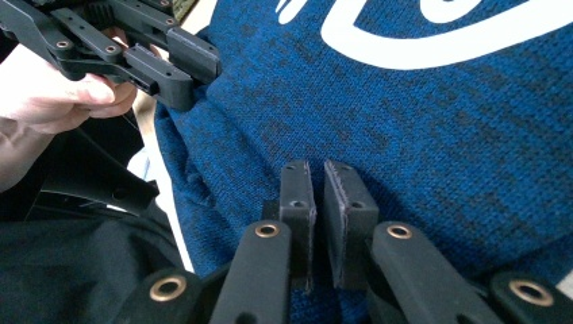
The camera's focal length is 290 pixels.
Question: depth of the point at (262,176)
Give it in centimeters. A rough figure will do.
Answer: 12 cm.

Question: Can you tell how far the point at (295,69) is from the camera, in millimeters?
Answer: 131 mm.

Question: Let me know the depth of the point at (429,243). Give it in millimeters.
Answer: 63 mm.

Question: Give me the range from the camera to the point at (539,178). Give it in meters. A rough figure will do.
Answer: 0.07 m.

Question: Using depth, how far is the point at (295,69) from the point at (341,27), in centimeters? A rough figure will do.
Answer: 3 cm.

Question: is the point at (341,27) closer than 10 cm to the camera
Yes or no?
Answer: No.

